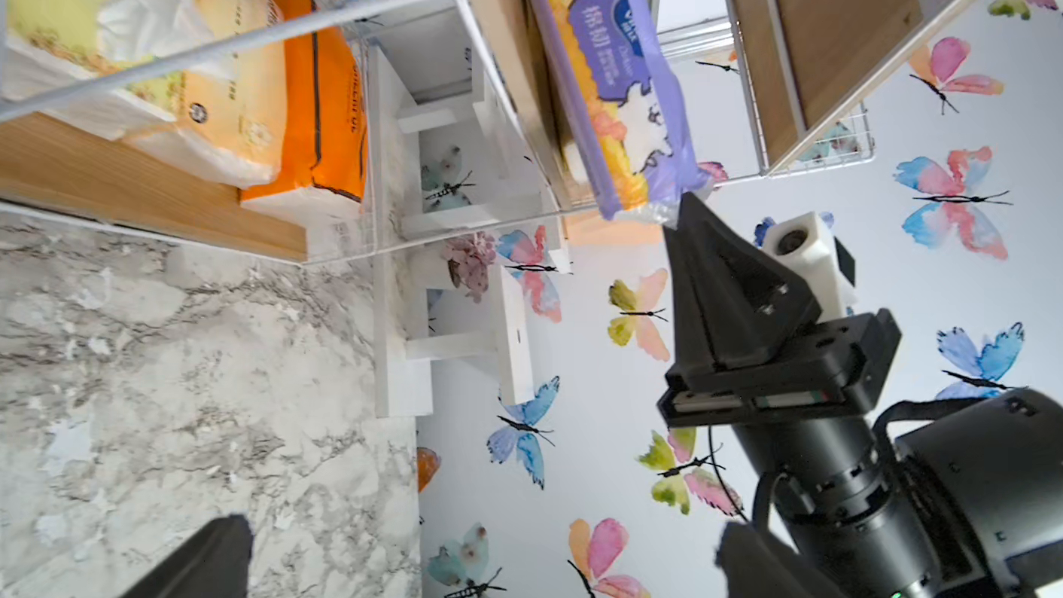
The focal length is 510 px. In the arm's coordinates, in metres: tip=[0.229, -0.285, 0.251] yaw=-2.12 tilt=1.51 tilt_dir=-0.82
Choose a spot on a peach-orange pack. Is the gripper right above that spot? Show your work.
Peach-orange pack: at (245, 106)
Spot straight below the gripper: left of the picture
Offset right in the picture ≈ 0.017 m
Offset up in the picture ≈ 0.266 m
Picture right, in the arm's axes = (cos(yaw), sin(yaw)) = (cos(-2.12), sin(-2.12)) = (-0.522, -0.853)
Picture up, in the arm's axes = (-sin(yaw), cos(yaw)) = (0.853, -0.522)
Move = offset right * picture right + offset up * picture up = 0.017 * (-0.522, -0.853) + 0.266 * (0.853, -0.522) = (0.218, -0.153) m
Goal = tip + move = (0.229, -0.285) + (0.218, -0.153) = (0.447, -0.438) m
Distance to move = sqrt(0.218^2 + (-0.153)^2) = 0.266 m
Lined up (within 0.02 m)? 0.266 >= 0.02, so no
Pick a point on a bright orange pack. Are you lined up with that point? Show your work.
Bright orange pack: at (323, 108)
Spot straight below the gripper: left of the picture
Offset right in the picture ≈ 0.053 m
Offset up in the picture ≈ 0.318 m
Picture right, in the arm's axes = (cos(yaw), sin(yaw)) = (cos(-2.12), sin(-2.12)) = (-0.522, -0.853)
Picture up, in the arm's axes = (-sin(yaw), cos(yaw)) = (0.853, -0.522)
Move = offset right * picture right + offset up * picture up = 0.053 * (-0.522, -0.853) + 0.318 * (0.853, -0.522) = (0.244, -0.211) m
Goal = tip + move = (0.229, -0.285) + (0.244, -0.211) = (0.473, -0.496) m
Distance to move = sqrt(0.244^2 + (-0.211)^2) = 0.323 m
Lined up (within 0.02 m)? 0.323 >= 0.02, so no
